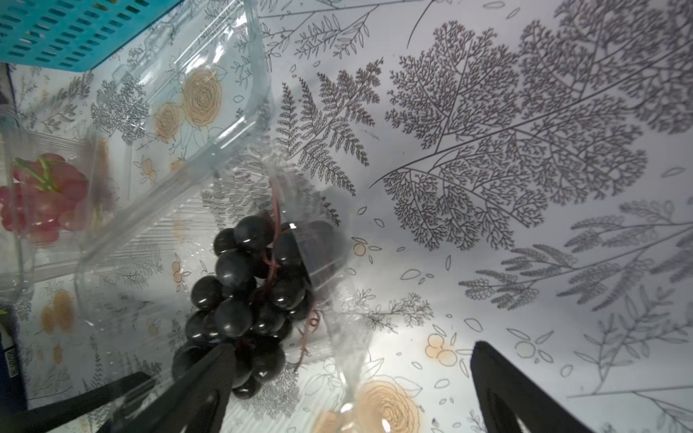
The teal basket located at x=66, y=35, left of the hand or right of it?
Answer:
left
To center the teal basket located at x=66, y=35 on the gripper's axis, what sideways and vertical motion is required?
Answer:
left by 22.6 cm, up by 12.3 cm
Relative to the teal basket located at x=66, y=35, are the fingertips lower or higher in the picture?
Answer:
lower
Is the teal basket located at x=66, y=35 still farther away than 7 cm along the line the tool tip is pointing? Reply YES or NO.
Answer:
YES
